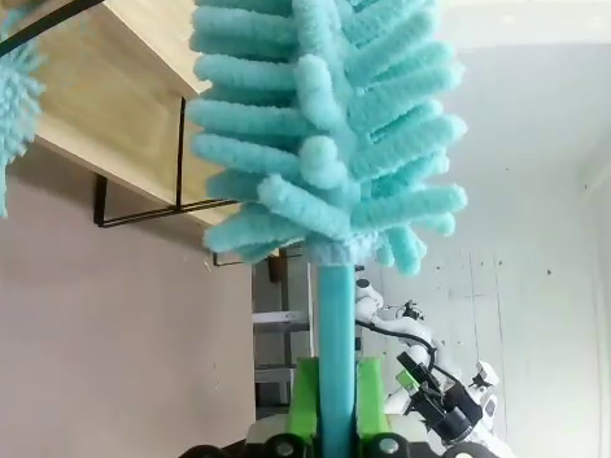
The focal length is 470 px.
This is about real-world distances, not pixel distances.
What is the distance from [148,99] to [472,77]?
2.184m

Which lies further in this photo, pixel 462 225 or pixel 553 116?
pixel 462 225

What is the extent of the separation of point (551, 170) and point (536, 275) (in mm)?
849

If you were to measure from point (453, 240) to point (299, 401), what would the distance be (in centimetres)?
366.9

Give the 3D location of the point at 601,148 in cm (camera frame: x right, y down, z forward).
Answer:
(201.4, -59.0, 276.4)

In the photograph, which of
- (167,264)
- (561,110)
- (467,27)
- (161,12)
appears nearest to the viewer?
(161,12)

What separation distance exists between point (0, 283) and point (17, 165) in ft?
0.531

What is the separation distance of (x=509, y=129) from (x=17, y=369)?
301.3 cm

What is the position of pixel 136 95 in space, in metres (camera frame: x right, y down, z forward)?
(-0.227, -0.182, 0.593)

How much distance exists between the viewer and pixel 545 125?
2730 millimetres

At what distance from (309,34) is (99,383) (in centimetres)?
71.2

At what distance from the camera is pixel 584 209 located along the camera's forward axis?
3.225 metres

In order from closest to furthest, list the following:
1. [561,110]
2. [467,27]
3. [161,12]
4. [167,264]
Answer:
[161,12] → [167,264] → [467,27] → [561,110]

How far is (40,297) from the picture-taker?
1.907 feet

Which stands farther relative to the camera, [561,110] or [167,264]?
[561,110]

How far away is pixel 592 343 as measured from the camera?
9.986 ft

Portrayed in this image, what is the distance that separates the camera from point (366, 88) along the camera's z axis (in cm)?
10.6

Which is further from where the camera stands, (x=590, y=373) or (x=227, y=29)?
(x=590, y=373)

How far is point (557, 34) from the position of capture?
1942 millimetres

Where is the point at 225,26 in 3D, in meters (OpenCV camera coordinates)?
(-0.019, -0.048, 0.104)

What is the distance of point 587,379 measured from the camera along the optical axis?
118.53 inches

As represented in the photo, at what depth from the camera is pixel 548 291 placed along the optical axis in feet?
10.688

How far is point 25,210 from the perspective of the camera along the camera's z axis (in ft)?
1.871
